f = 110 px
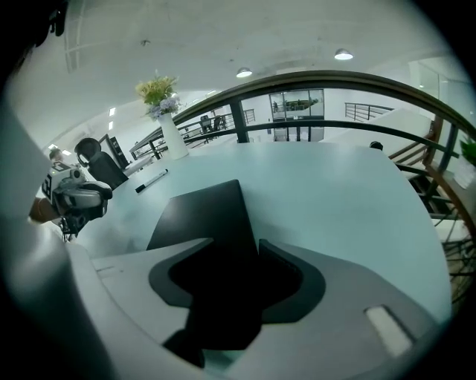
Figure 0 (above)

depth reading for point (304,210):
0.14 metres
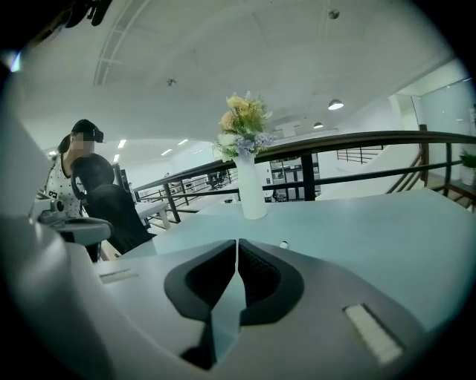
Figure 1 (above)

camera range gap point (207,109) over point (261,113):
3.08 metres
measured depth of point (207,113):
3.49 metres
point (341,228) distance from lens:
0.23 metres
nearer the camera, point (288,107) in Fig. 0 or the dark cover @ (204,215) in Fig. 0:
The dark cover @ (204,215) in Fig. 0
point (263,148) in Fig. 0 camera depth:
0.37 metres
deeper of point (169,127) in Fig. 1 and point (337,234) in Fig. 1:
Point (169,127) in Fig. 1
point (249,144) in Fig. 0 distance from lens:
0.44 metres
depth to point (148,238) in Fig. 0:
0.15 metres
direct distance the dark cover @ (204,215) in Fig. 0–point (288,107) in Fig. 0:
7.37 metres
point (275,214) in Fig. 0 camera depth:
0.15 metres
